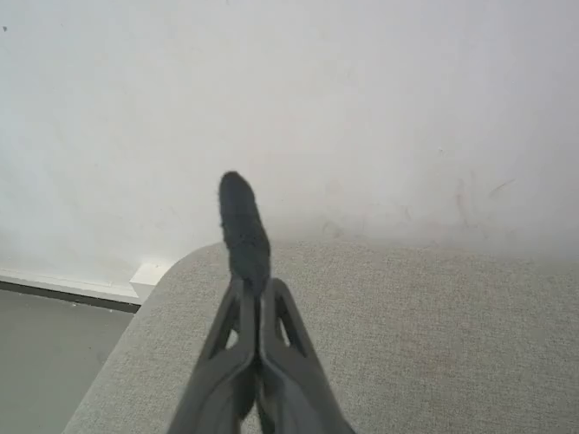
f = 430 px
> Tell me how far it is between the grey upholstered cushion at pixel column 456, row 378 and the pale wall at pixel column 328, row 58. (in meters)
0.287m
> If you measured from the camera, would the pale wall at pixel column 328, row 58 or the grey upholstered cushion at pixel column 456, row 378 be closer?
the grey upholstered cushion
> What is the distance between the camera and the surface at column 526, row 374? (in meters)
0.299m
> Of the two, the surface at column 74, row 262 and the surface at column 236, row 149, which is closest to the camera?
the surface at column 236, row 149
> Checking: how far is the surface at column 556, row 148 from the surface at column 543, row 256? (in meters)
0.141m
